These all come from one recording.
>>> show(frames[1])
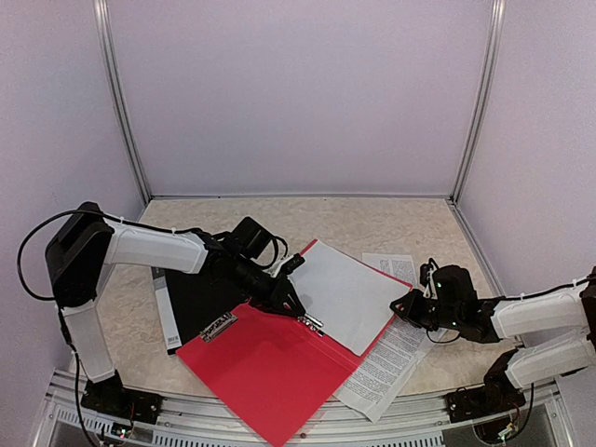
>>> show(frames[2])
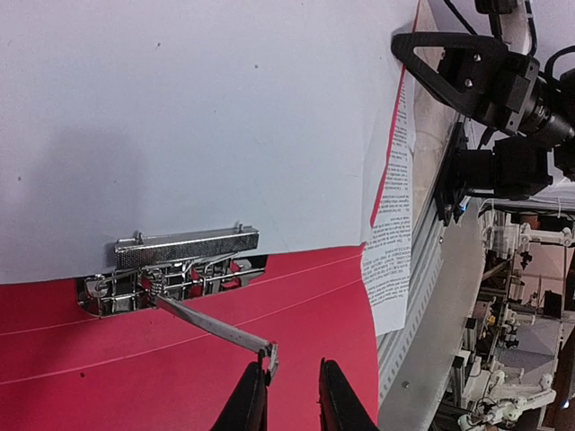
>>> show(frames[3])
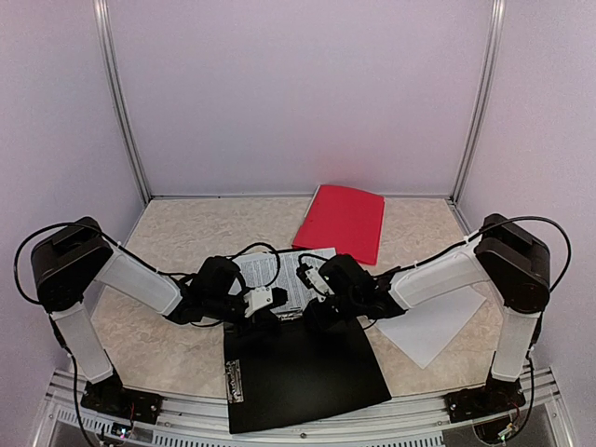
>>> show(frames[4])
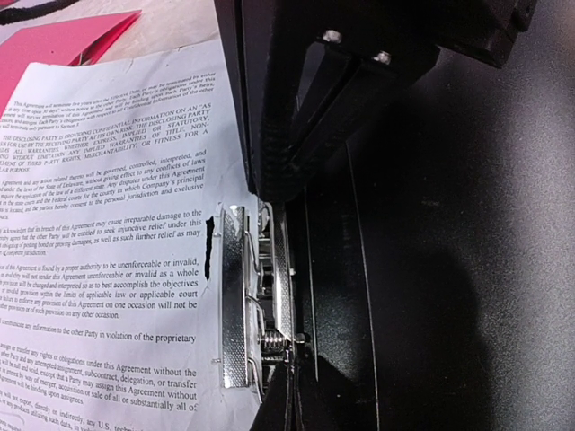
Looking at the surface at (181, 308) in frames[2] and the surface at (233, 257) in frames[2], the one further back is the surface at (233, 257) in frames[2].
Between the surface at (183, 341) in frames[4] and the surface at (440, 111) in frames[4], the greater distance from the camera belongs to the surface at (440, 111) in frames[4].
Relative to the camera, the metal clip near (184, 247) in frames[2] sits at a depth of 12.4 cm.
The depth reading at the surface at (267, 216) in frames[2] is 16.0 cm.
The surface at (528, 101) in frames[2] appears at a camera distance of 19.2 cm.
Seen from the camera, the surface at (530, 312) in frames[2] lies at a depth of 263.8 cm.
